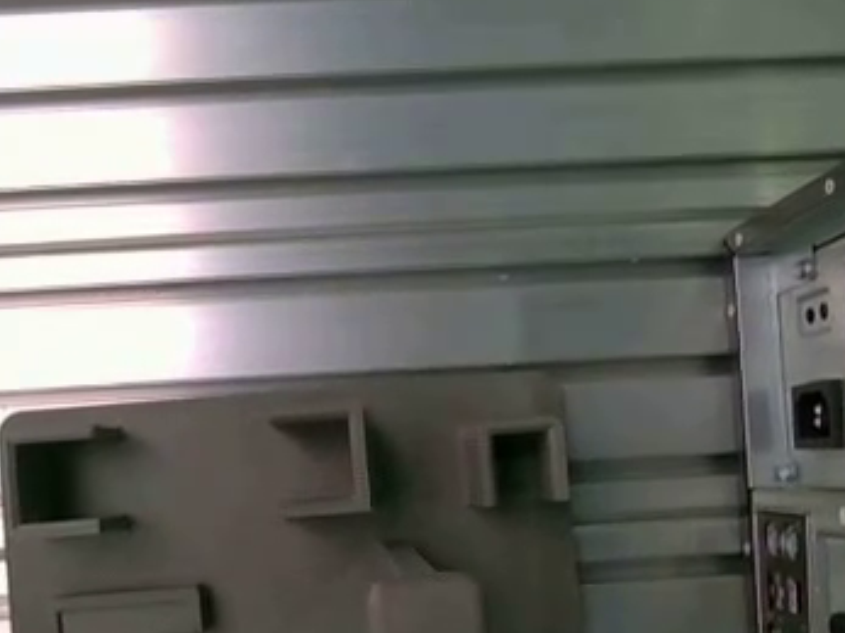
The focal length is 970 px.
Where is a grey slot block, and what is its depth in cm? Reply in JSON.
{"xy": [118, 617], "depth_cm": 35.9}
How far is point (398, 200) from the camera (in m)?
0.383
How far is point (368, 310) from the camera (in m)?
0.381
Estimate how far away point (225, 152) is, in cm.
38.2
